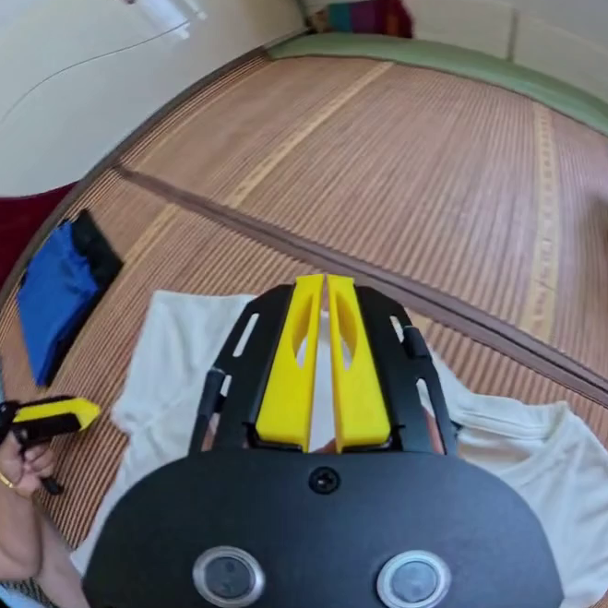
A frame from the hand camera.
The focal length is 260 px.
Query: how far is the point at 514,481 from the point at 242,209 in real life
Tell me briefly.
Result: My estimate is 537 mm.
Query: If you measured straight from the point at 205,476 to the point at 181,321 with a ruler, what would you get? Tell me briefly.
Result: It comes to 347 mm.
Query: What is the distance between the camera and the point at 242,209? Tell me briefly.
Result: The camera is 433 mm from the point at 242,209.
